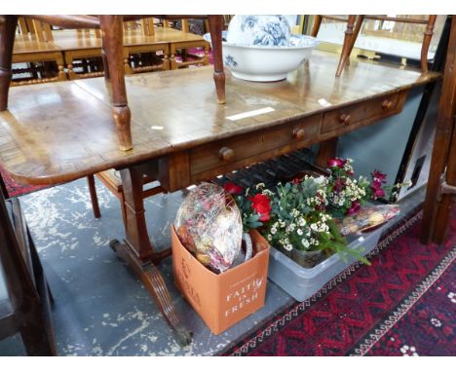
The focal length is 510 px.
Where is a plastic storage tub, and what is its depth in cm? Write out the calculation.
Location: (316, 274)
Edges: (275, 282), (376, 244)
Apparent span = √((376 - 275)² + (282 - 244)²) = 108 px
True span ≈ 45.5 cm
Distance = focal length · true span / apparent span = 510 · 45.5 / 108 = 214.9 cm
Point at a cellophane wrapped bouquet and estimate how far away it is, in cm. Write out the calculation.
Location: (210, 226)
Edges: (200, 184), (222, 272)
Apparent span = √((222 - 200)² + (272 - 184)²) = 91 px
True span ≈ 34.5 cm
Distance = focal length · true span / apparent span = 510 · 34.5 / 91 = 193.4 cm
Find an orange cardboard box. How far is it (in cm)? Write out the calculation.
Location: (222, 286)
Edges: (174, 280), (265, 288)
Apparent span = √((265 - 174)² + (288 - 280)²) = 91 px
True span ≈ 35.3 cm
Distance = focal length · true span / apparent span = 510 · 35.3 / 91 = 197.8 cm
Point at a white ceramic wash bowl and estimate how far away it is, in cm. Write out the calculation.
Location: (266, 58)
Edges: (223, 61), (310, 54)
Apparent span = √((310 - 223)² + (61 - 54)²) = 87 px
True span ≈ 35.2 cm
Distance = focal length · true span / apparent span = 510 · 35.2 / 87 = 206.3 cm
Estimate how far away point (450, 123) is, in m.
2.296
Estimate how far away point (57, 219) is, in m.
2.602
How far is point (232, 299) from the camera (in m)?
1.946
